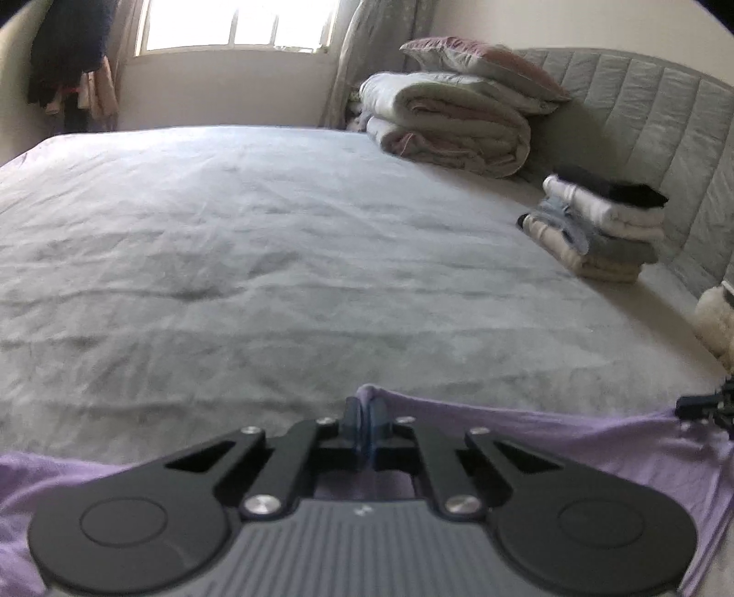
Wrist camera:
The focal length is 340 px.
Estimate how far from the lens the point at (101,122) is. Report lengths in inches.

57.2 inches

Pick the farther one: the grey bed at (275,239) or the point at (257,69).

the point at (257,69)

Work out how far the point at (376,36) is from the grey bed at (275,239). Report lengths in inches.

87.7 inches

